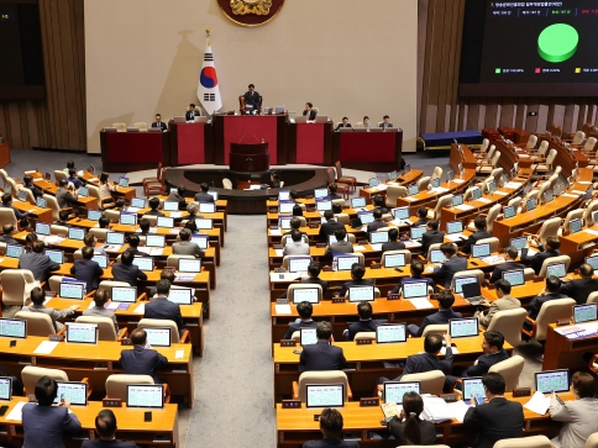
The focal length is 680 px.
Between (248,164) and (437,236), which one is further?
(248,164)

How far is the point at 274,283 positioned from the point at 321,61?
11.5 meters

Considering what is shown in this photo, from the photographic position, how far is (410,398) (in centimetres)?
488

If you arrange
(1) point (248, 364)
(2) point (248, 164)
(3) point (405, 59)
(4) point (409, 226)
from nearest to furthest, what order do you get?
(1) point (248, 364) < (4) point (409, 226) < (2) point (248, 164) < (3) point (405, 59)

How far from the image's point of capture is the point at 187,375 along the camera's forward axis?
6487 mm

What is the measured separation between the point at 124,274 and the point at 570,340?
16.1 feet

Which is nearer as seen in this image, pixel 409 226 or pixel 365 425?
pixel 365 425

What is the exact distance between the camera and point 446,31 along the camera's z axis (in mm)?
18990

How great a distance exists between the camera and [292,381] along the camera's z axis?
649cm

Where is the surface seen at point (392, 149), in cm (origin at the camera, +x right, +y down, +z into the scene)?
(231, -185, 1704)

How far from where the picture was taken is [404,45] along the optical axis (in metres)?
18.6

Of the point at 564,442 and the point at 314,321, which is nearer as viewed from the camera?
the point at 564,442

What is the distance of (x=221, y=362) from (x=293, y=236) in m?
2.27

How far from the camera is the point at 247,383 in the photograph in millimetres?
7293

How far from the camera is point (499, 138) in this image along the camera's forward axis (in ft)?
59.5

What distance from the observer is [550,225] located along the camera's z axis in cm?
1027

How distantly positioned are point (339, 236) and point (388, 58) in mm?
10597

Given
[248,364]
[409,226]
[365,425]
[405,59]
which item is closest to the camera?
[365,425]

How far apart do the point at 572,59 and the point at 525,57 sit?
1.23m

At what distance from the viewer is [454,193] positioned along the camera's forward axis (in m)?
13.3

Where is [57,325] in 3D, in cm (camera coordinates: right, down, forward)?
(-258, 108, 707)

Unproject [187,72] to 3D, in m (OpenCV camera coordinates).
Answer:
(-3.09, -4.20, 18.38)

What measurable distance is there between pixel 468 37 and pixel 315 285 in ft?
43.6
